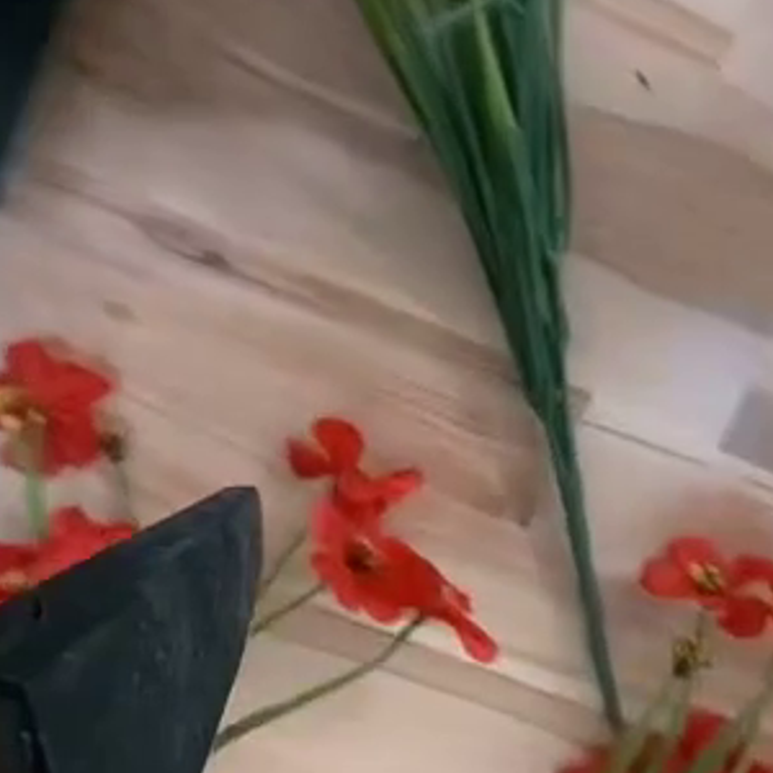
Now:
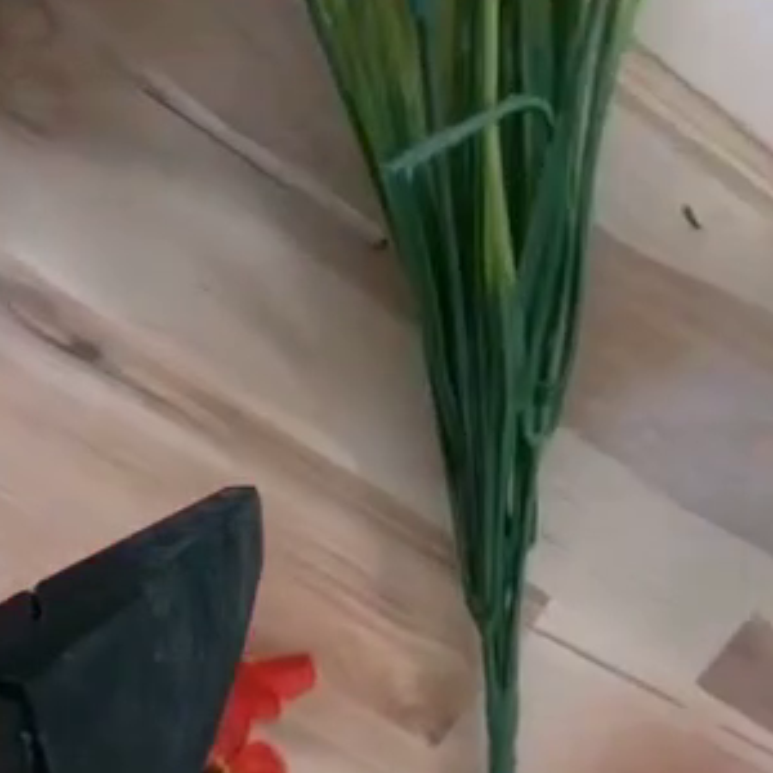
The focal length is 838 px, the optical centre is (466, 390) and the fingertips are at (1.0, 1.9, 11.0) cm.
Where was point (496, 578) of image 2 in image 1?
[544, 377]
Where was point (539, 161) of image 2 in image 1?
[518, 42]
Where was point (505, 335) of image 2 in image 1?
[517, 174]
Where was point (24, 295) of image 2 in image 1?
[164, 226]
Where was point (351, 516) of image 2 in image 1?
[432, 355]
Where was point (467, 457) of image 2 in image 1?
[506, 280]
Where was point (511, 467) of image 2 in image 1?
[540, 281]
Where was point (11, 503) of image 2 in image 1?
[178, 386]
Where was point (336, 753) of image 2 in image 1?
[448, 544]
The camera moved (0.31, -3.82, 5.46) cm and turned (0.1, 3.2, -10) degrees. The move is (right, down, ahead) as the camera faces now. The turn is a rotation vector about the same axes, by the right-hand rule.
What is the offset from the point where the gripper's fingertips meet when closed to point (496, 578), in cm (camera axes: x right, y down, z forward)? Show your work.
In image 1: (544, 377)
Lens distortion: small
Corrected for the turn = (544, 377) rotated by (-0.1, -3.2, 10) degrees = (498, 388)
Disparity in y = 388 − 578 = -190 px
Pixels from centre = 388 − 390 = -2 px
Depth = (focal length × move down − pixels from centre × move ahead) ÷ disparity = (838 × (-3.82) − (-2) × 5.46) ÷ (-190) = (-3201.16 − (-10.92)) ÷ (-190) = -3190.24 ÷ (-190) = 16.8 cm
Right of the camera = (x − centre x) × depth ÷ focal length = (496 − 466) × 16.8 ÷ 838 = 0.6 cm
Down from the camera = (y − centre y) × depth ÷ focal length = (578 − 390) × 16.8 ÷ 838 = 3.8 cm
Offset = (right, down, depth) − fingertips = (0.6, 3.8, 16.8) − (1.0, 1.9, 11.0) = (-0.4, 1.9, 5.8) cm
Is that point where the fingertips would close? no
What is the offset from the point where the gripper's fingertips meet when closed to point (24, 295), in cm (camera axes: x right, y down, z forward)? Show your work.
In image 1: (164, 226)
Lens distortion: small
Corrected for the turn = (164, 226) rotated by (-0.1, -3.2, 10) degrees = (144, 169)
Disparity in y = 169 − 295 = -126 px
Pixels from centre = 169 − 390 = -221 px
Depth = (focal length × move down − pixels from centre × move ahead) ÷ disparity = (838 × (-3.82) − (-221) × 5.46) ÷ (-126) = (-3201.16 − (-1206.66)) ÷ (-126) = -1994.5 ÷ (-126) = 15.8 cm
Right of the camera = (x − centre x) × depth ÷ focal length = (24 − 466) × 15.8 ÷ 838 = -8.3 cm
Down from the camera = (y − centre y) × depth ÷ focal length = (295 − 390) × 15.8 ÷ 838 = -1.8 cm
Offset = (right, down, depth) − fingertips = (-8.3, -1.8, 15.8) − (1.0, 1.9, 11.0) = (-9.3, -3.7, 4.8) cm
Is that point where the fingertips would close? no
